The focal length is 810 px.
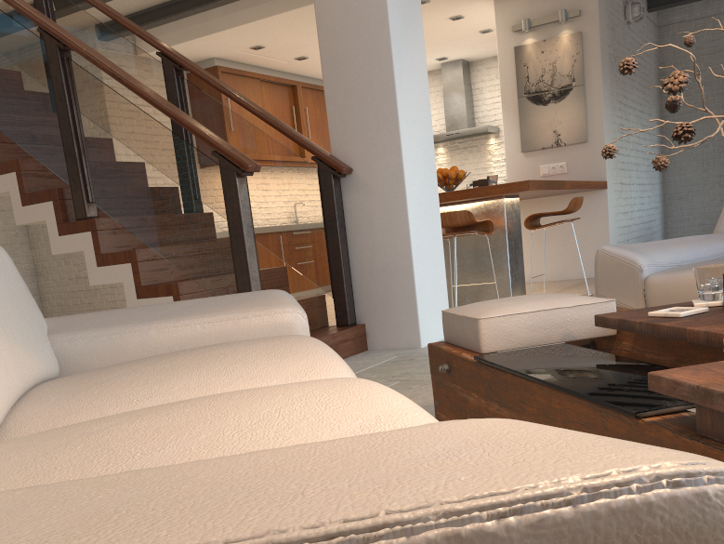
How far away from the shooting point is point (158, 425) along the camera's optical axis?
105 cm

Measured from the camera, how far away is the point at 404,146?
462 centimetres

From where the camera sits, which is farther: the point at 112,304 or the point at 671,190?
the point at 671,190

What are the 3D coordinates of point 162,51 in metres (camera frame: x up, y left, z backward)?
(1.31, 1.21, -5.18)

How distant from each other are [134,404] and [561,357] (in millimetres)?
1005

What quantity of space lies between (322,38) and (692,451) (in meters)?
3.97

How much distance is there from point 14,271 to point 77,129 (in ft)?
8.08

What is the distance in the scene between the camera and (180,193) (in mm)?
4139

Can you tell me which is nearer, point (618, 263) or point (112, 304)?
point (618, 263)

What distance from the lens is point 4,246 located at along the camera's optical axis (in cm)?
908

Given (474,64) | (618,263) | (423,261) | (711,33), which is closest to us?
(618,263)

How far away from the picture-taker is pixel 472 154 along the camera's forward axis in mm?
11692

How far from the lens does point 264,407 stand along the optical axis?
1.06 metres

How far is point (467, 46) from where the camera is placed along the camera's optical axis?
10.6 m

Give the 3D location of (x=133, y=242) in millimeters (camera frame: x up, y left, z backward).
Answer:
(161, 1279, -4596)

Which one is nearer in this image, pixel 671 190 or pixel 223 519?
pixel 223 519

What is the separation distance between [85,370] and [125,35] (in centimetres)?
710

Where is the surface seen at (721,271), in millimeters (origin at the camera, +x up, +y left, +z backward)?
(-1, -857, -1976)

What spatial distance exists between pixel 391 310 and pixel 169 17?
475 cm

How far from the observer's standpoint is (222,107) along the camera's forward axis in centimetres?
506

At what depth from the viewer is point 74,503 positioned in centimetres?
49

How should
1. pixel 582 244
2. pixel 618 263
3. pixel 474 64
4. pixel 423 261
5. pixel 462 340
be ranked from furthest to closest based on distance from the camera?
pixel 474 64 → pixel 582 244 → pixel 423 261 → pixel 618 263 → pixel 462 340

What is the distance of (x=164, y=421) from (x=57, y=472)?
0.19m
